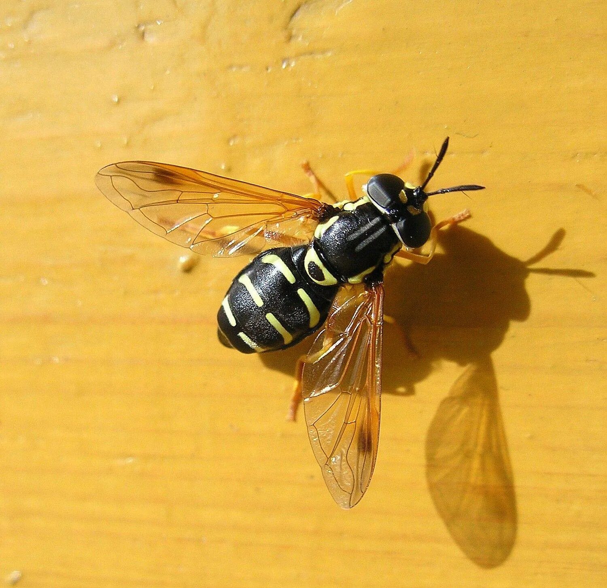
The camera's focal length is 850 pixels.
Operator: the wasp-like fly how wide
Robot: I'd estimate 1.9 cm.
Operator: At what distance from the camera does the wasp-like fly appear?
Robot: Looks like 4.4 cm.
